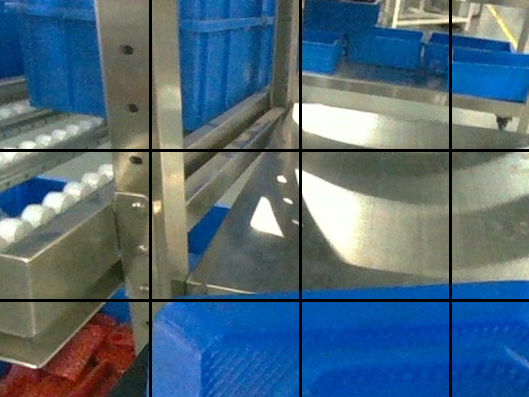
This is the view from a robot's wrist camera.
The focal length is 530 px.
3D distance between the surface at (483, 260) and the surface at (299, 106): 57 centimeters
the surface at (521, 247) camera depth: 67 centimeters
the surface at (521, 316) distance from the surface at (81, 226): 43 centimeters
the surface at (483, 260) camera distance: 64 centimeters
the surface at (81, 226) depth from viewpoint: 45 centimeters
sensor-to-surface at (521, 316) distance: 7 centimeters
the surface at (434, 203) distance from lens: 77 centimeters
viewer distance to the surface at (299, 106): 110 centimeters
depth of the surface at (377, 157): 91 centimeters
